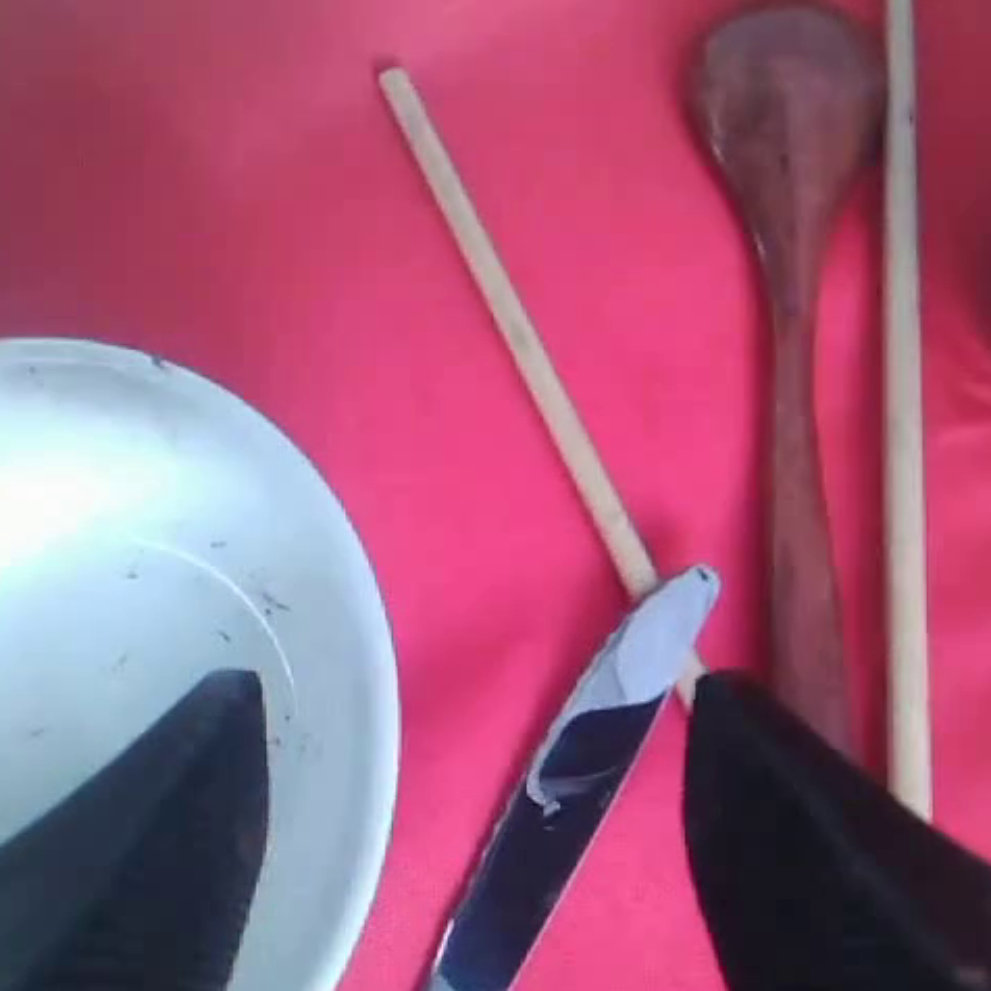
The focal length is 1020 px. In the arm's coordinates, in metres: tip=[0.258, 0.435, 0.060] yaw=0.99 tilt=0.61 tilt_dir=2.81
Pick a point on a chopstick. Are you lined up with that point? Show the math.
Chopstick: at (556, 411)
Going straight down, the gripper lands at: (536, 731)
Offset right in the picture: about 0.003 m
Offset up in the picture: about 0.063 m
Picture right, in the arm's axes = (cos(yaw), sin(yaw)) = (cos(0.99), sin(0.99)) = (0.549, 0.836)
Picture up, in the arm's axes = (-sin(yaw), cos(yaw)) = (-0.836, 0.549)
Move = offset right * picture right + offset up * picture up = 0.003 * (0.549, 0.836) + 0.063 * (-0.836, 0.549) = (-0.051, 0.037) m
New position = tip + move = (0.258, 0.435) + (-0.051, 0.037) = (0.207, 0.472) m
Length of the move = sqrt((-0.051)^2 + 0.037^2) = 0.063 m
Lined up (within 0.02 m)? 0.063 >= 0.02, so no
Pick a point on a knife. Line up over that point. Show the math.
Knife: at (586, 758)
Going straight down, the gripper lands at: (536, 731)
Offset right in the picture: about 0.009 m
Offset up in the picture: about -0.005 m
Picture right, in the arm's axes = (cos(yaw), sin(yaw)) = (cos(0.99), sin(0.99)) = (0.549, 0.836)
Picture up, in the arm's axes = (-sin(yaw), cos(yaw)) = (-0.836, 0.549)
Move = offset right * picture right + offset up * picture up = 0.009 * (0.549, 0.836) + (-0.005) * (-0.836, 0.549) = (0.009, 0.005) m
New position = tip + move = (0.258, 0.435) + (0.009, 0.005) = (0.267, 0.440) m
Length of the move = sqrt(0.009^2 + 0.005^2) = 0.010 m
Lined up to begin with (within 0.02 m)? 0.010 < 0.02, so yes
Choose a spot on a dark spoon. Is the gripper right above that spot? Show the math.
Dark spoon: at (783, 94)
Going straight down, the gripper lands at: (536, 731)
Offset right in the picture: about 0.051 m
Offset up in the picture: about 0.129 m
Picture right, in the arm's axes = (cos(yaw), sin(yaw)) = (cos(0.99), sin(0.99)) = (0.549, 0.836)
Picture up, in the arm's axes = (-sin(yaw), cos(yaw)) = (-0.836, 0.549)
Move = offset right * picture right + offset up * picture up = 0.051 * (0.549, 0.836) + 0.129 * (-0.836, 0.549) = (-0.080, 0.113) m
New position = tip + move = (0.258, 0.435) + (-0.080, 0.113) = (0.178, 0.548) m
Length of the move = sqrt((-0.080)^2 + 0.113^2) = 0.138 m
Lined up (within 0.02 m)? 0.138 >= 0.02, so no
